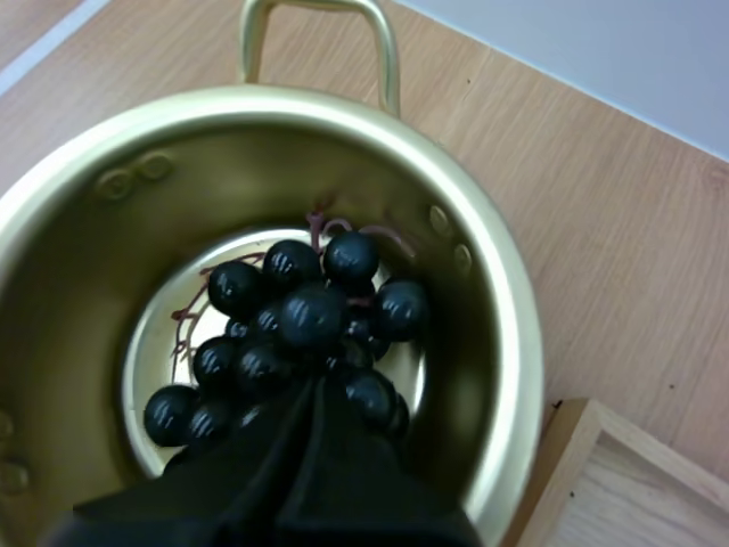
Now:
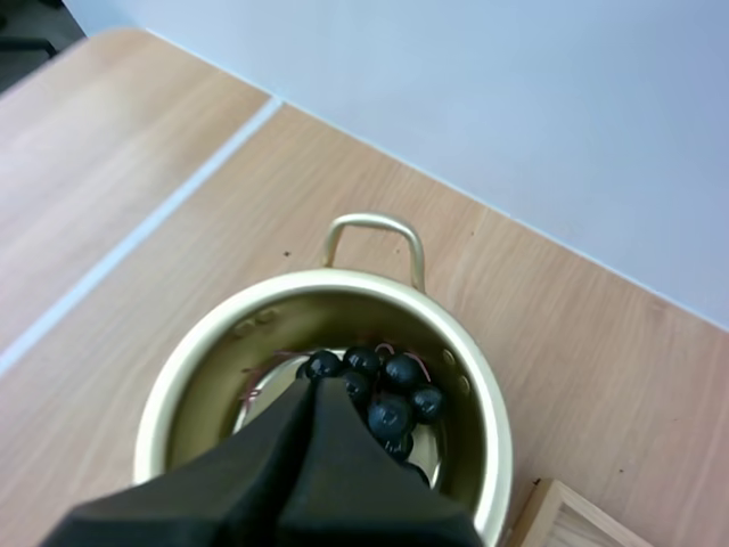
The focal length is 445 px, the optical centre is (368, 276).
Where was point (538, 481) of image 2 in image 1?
[559, 403]
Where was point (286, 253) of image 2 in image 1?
hidden
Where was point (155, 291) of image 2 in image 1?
[21, 163]
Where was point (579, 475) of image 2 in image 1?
[615, 394]
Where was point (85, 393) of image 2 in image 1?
out of view
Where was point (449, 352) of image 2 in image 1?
[441, 211]
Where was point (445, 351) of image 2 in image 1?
[435, 209]
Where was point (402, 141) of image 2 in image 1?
out of view
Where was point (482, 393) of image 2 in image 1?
[497, 267]
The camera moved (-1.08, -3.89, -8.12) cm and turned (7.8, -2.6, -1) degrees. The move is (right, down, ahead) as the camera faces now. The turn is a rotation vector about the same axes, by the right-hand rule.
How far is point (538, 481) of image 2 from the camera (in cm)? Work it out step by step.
Same point in image 1: (559, 403)
Lens distortion: small
Corrected for the turn = (559, 403) rotated by (-7.8, 2.6, 1) degrees = (591, 479)
Disparity in x = 591 - 538 = 53 px
Pixels from centre = 591 - 368 = 223 px
Depth = (focal length * move right - pixels from centre * move ahead) / disparity = (445 * (-1.08) - 223 * (-8.12)) / 53 = (-480.6 - (-1810.76)) / 53 = 1330.16 / 53 = 25.1 cm
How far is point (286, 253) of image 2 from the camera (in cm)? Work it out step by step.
Same point in image 1: hidden, so can't triangulate
Estimated depth ~ 32.3 cm
